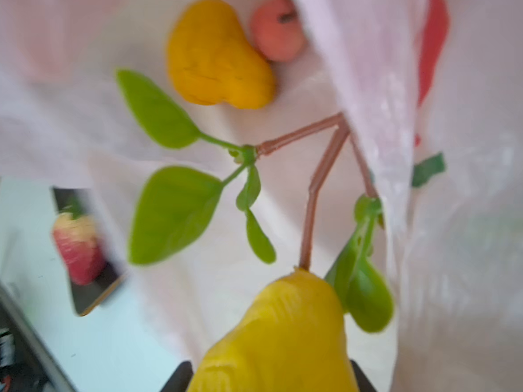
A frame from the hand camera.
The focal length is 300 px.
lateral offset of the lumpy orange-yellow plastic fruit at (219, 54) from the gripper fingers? 2.9 cm to the left
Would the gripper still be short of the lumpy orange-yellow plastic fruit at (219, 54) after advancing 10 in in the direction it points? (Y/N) N
